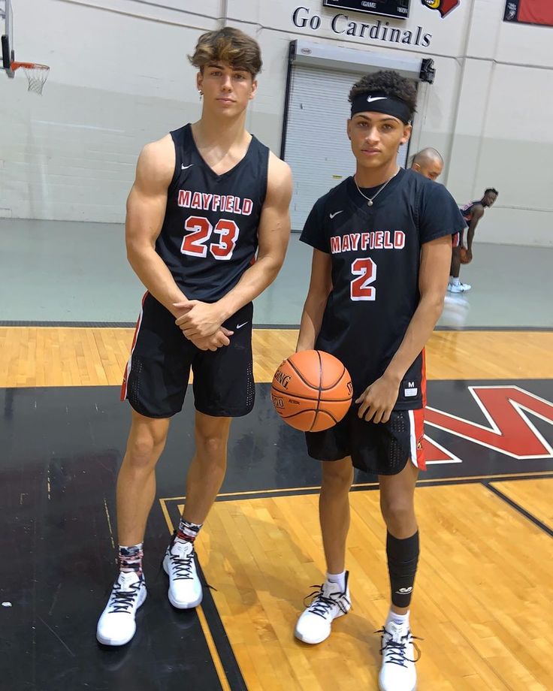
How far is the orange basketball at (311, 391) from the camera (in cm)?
180.6
